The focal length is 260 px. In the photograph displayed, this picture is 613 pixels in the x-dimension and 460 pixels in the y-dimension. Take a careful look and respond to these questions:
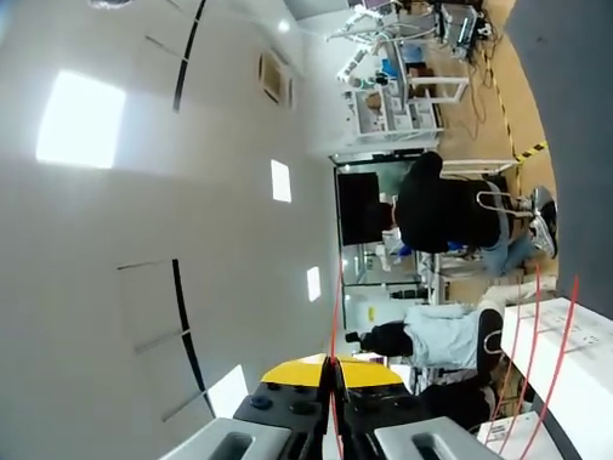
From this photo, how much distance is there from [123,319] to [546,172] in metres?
2.836

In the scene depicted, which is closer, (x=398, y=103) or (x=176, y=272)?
(x=176, y=272)

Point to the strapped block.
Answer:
(600,367)

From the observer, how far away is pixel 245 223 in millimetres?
2899

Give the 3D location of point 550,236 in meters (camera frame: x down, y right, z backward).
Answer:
(0.007, 1.391, -0.969)

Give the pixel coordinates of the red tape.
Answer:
(333,339)

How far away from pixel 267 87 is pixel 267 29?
1.171 meters

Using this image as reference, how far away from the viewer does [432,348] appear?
3.221ft

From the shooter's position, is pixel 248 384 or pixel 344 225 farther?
pixel 248 384

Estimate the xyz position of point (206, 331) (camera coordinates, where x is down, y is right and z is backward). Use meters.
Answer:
(0.905, -0.927, -2.077)

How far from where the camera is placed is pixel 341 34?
207.3 cm

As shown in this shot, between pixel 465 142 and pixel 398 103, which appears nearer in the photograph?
pixel 465 142

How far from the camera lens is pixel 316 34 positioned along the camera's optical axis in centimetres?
444.3

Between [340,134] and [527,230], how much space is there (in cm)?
399.5

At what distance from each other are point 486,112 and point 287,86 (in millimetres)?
3405

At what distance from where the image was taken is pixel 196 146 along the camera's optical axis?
2.127 metres

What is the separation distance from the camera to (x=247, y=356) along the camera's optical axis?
2.597 meters

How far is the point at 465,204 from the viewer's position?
1.145 metres

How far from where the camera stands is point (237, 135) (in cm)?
277.0
